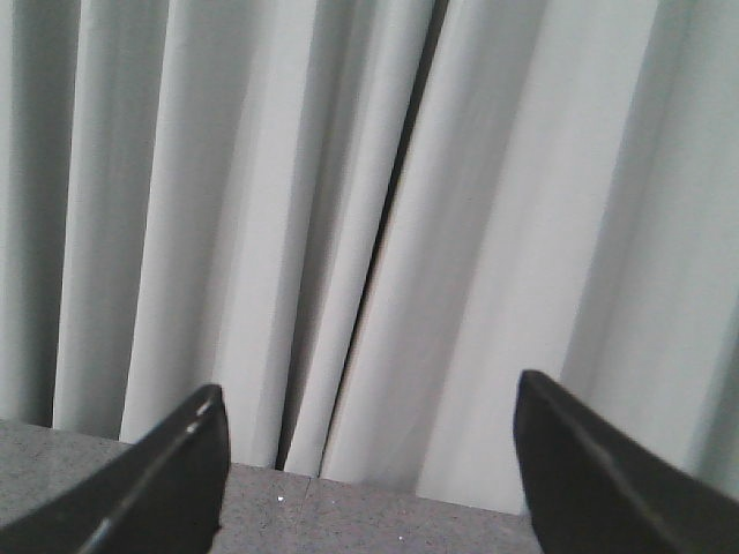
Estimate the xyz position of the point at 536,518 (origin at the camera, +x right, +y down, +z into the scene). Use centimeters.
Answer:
(3.1, 4.6, 10.4)

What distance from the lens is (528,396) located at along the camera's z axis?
106 mm

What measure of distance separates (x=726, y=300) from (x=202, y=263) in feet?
1.878

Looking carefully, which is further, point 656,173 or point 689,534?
point 656,173

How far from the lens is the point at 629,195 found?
60.8 centimetres

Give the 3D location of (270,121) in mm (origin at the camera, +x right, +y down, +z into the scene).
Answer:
(-99, -147, 591)

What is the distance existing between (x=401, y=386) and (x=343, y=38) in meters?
0.389

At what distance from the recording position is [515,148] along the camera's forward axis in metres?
0.619

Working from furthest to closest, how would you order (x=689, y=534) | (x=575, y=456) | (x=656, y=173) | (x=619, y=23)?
(x=656, y=173)
(x=619, y=23)
(x=575, y=456)
(x=689, y=534)

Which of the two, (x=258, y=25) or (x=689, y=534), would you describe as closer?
(x=689, y=534)

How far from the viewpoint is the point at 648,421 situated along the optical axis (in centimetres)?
65.5

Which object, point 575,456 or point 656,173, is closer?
point 575,456

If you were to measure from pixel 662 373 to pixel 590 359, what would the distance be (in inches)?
3.00

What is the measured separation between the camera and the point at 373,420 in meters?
0.658

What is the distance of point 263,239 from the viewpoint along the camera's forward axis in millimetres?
615

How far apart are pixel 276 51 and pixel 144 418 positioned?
442 millimetres

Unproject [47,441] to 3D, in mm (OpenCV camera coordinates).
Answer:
(-357, 200, 645)

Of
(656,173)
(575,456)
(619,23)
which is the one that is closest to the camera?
(575,456)

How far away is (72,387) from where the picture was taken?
2.234ft

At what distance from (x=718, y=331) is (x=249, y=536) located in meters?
0.526

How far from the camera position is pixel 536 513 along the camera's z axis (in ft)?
0.342

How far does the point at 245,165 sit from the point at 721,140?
50.0 centimetres

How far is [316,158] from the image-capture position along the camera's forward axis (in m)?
0.609
